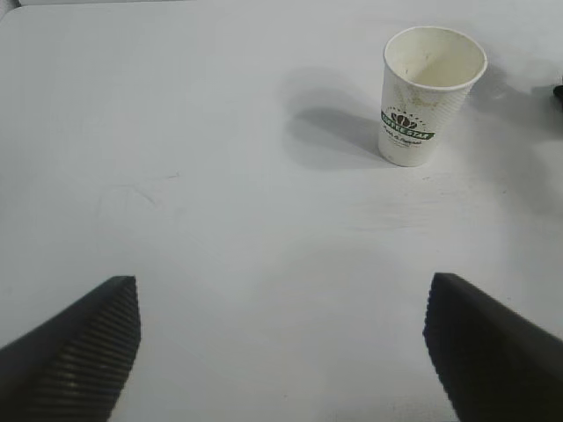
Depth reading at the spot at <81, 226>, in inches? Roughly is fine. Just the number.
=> 17
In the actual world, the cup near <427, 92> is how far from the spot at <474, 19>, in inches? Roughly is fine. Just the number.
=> 13
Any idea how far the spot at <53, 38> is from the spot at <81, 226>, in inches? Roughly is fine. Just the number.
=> 12
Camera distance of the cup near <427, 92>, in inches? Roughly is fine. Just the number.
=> 15
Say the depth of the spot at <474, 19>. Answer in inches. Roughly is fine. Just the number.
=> 24
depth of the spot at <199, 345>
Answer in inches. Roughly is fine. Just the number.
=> 14
